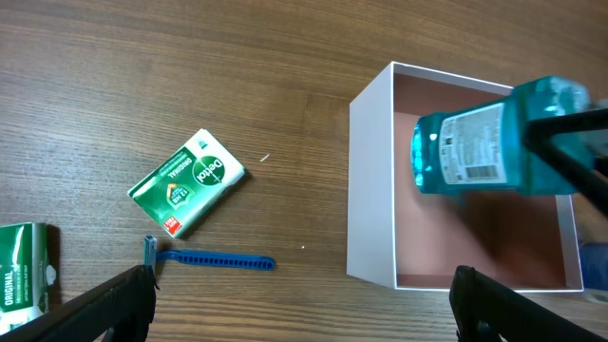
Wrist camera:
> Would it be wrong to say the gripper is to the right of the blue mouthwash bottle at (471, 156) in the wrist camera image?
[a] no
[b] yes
b
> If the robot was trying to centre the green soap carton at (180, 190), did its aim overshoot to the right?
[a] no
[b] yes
b
